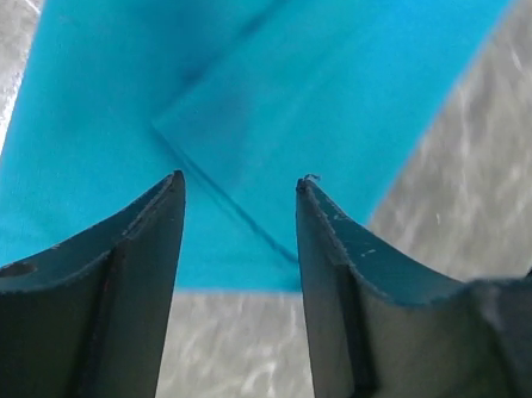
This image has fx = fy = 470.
### In the left-right direction, how far is the teal cloth at <266, 11> from the fingers? I need it in centimeters.
0.8 centimetres to the right

### Teleop check — nudging the hand 20 centimetres forward, would it still be short of the teal cloth at <266, 11>? Write 1 for yes and 0 for no.
0

